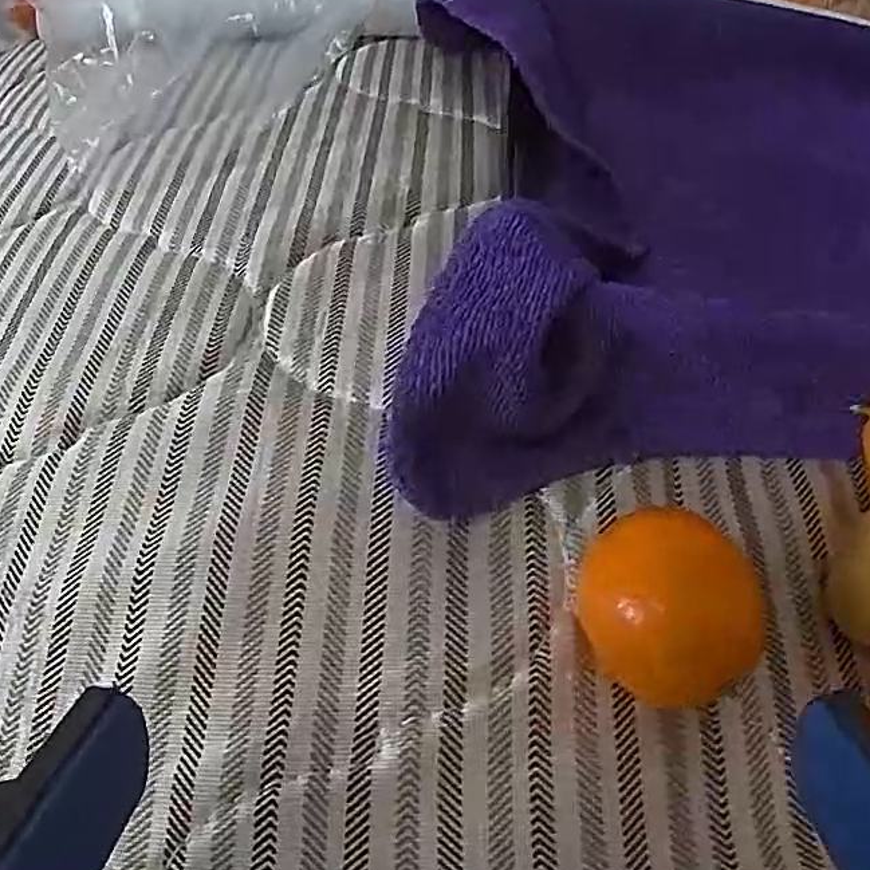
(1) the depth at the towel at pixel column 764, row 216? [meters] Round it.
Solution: about 0.24 m
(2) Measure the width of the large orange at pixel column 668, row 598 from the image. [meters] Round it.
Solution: about 0.03 m
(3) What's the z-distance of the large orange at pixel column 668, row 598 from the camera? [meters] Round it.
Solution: about 0.13 m
